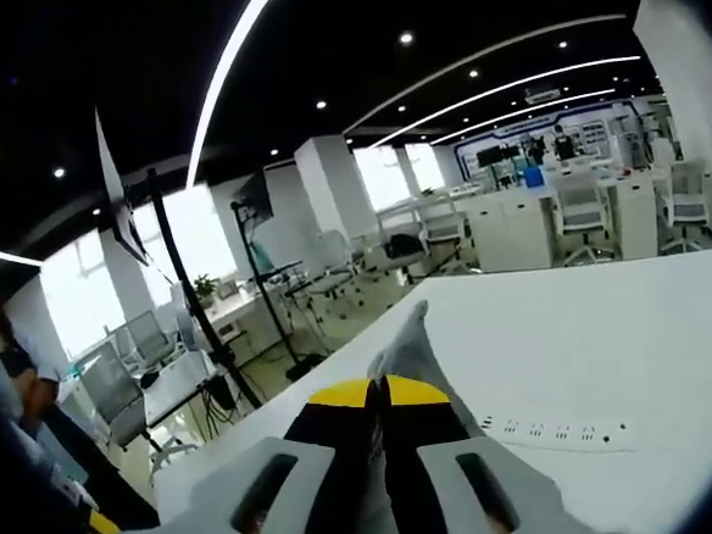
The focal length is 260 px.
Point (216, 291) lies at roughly 276 centimetres from the camera.
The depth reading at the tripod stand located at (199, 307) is 69 centimetres.
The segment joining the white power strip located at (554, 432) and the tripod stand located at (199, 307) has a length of 89 centimetres.
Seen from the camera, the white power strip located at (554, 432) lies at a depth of 23 centimetres.
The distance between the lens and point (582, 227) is 159 centimetres.
